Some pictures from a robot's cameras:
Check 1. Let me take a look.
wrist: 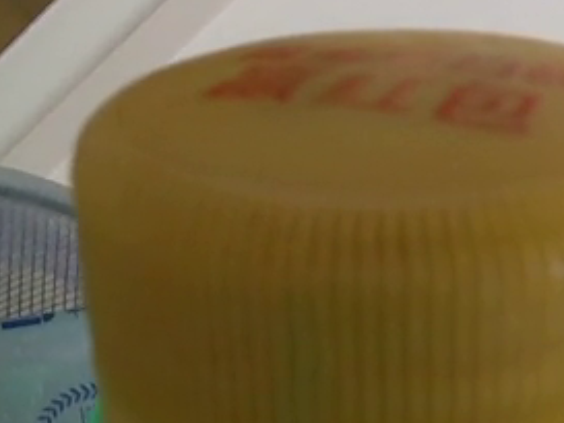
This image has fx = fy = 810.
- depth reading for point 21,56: 45.5 cm
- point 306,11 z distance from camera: 44.5 cm
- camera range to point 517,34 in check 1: 44.6 cm
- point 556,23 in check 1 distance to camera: 44.4 cm
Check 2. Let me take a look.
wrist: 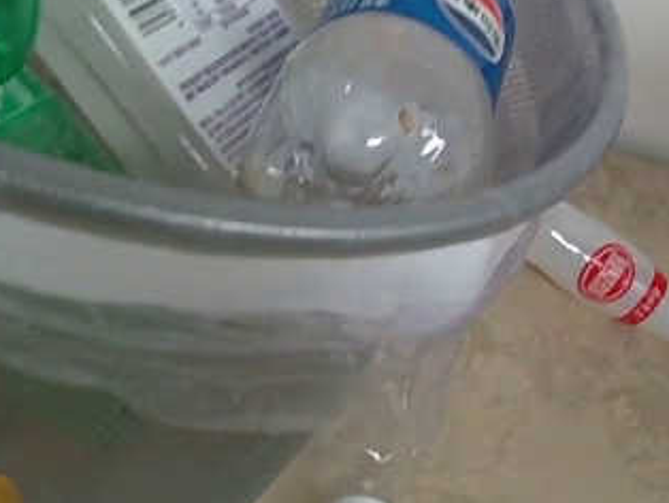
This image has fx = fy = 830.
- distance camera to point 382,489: 39.7 cm
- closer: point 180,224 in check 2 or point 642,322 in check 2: Point 180,224 in check 2
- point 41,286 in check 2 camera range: 15.6 cm
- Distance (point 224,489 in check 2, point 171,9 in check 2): 15.3 cm
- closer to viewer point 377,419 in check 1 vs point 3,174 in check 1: Point 377,419 in check 1
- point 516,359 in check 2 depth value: 53.6 cm
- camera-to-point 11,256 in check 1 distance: 24.0 cm
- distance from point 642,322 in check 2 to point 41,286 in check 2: 50.6 cm
